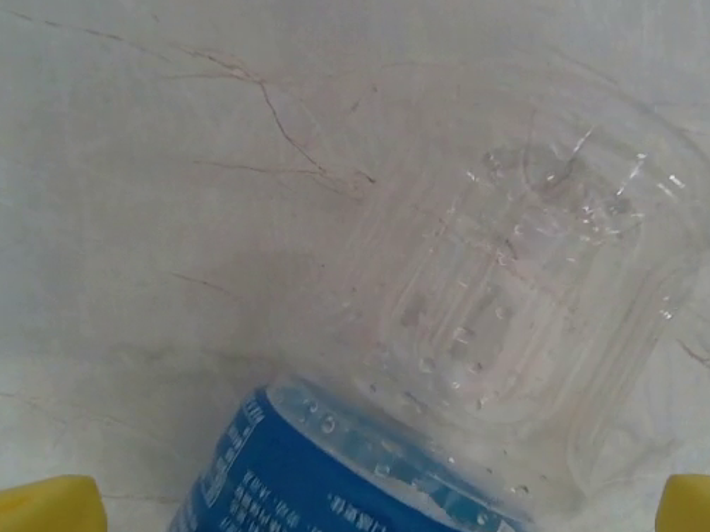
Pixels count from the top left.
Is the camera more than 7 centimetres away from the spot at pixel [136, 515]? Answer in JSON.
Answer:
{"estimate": true}
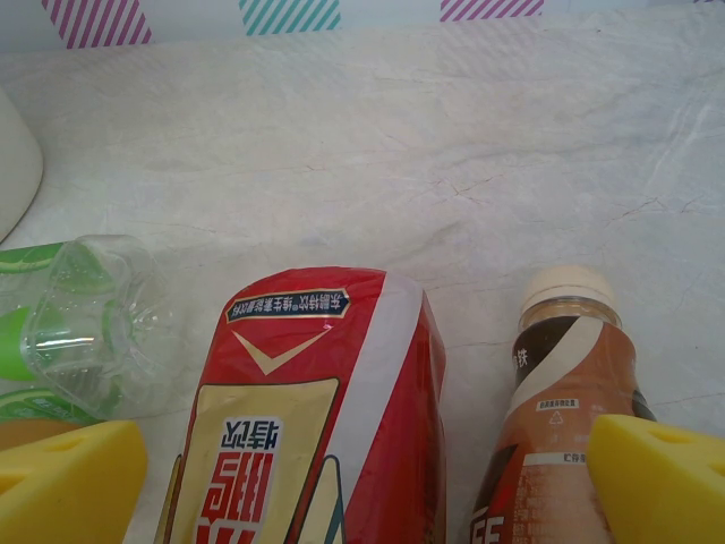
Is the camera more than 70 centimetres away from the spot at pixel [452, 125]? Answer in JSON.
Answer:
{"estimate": false}
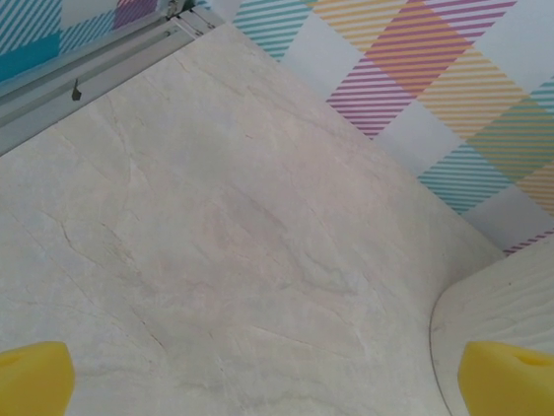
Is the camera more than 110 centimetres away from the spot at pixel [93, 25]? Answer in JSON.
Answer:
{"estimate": false}
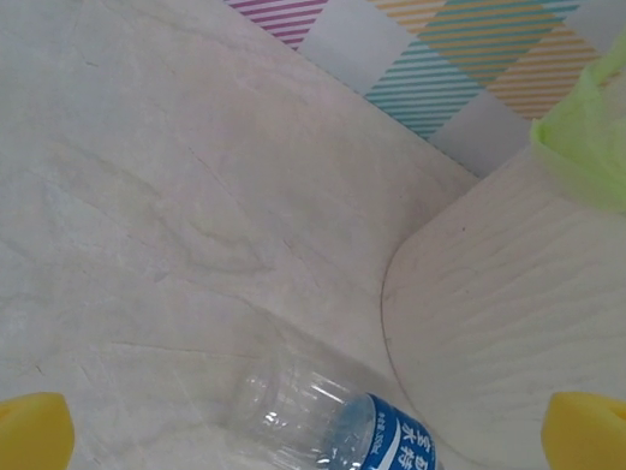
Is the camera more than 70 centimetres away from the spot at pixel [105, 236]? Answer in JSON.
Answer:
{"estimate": false}
